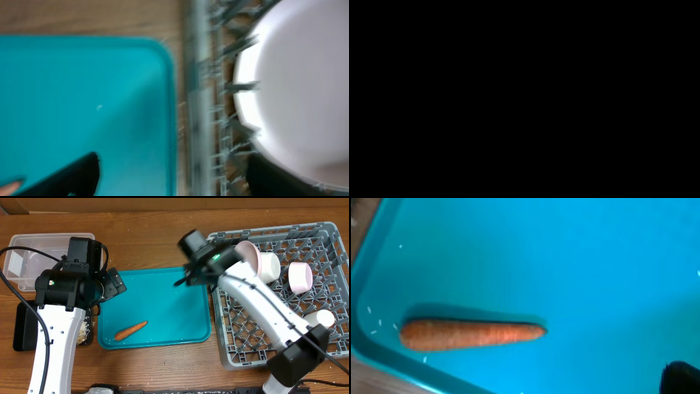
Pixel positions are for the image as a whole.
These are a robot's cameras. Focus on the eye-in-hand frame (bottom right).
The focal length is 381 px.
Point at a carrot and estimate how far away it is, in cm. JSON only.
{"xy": [470, 333], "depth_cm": 33.1}
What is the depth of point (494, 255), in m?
0.34
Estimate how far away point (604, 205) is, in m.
0.35
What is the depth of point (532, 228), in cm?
34.5
